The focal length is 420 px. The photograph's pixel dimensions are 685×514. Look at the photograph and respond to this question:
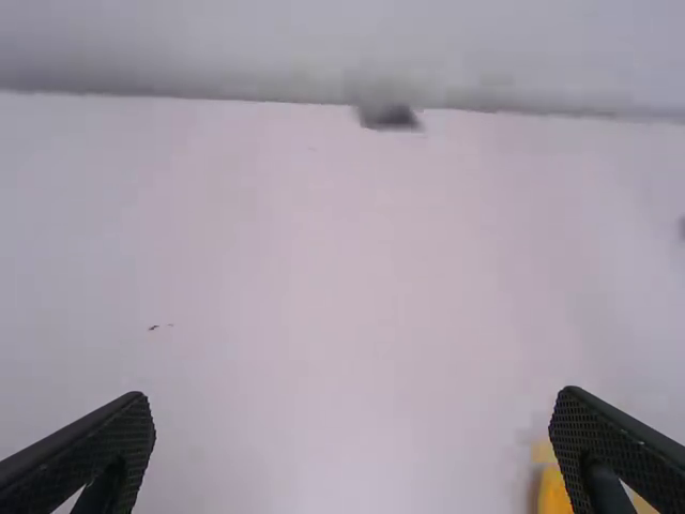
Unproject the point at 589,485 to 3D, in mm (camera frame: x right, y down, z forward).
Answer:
(47, 44, 82)

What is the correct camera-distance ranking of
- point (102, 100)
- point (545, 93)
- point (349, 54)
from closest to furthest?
point (102, 100) → point (349, 54) → point (545, 93)

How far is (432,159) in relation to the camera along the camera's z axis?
1.293 feet

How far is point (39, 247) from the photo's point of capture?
0.23 metres

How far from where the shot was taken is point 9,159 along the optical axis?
0.25m

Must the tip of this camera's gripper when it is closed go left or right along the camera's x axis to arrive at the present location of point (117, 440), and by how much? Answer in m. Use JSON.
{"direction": "left", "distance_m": 0.046}

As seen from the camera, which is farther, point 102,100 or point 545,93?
point 545,93

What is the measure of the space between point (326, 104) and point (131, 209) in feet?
0.65

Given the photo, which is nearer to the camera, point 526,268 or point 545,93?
point 526,268

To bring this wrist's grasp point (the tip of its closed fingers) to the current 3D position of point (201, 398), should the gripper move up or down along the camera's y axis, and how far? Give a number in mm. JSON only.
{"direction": "down", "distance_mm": 40}

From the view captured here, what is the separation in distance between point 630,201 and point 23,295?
580 millimetres

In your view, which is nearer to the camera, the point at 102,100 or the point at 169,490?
the point at 169,490

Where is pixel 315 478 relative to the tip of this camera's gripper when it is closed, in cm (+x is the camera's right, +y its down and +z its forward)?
(-2.0, 8.4, 13.1)

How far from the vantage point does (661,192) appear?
530 mm

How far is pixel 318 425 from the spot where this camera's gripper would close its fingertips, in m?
0.16

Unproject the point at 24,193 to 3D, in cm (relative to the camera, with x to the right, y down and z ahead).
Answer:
(-19.2, -4.0, 24.3)

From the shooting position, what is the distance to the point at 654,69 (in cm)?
53.9

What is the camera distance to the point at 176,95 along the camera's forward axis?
1.136 feet

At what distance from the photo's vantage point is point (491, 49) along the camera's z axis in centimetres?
41.6

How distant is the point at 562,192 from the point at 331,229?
282 mm

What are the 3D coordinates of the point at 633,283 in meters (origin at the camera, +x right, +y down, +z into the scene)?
(0.282, 0.022, 0.415)

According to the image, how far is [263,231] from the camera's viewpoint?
28.9 cm

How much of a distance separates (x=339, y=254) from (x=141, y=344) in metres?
0.14

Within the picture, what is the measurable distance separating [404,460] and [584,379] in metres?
0.18

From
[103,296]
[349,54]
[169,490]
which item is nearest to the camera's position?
[169,490]

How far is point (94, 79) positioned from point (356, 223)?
22.6 cm

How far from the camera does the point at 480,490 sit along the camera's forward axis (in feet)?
0.84
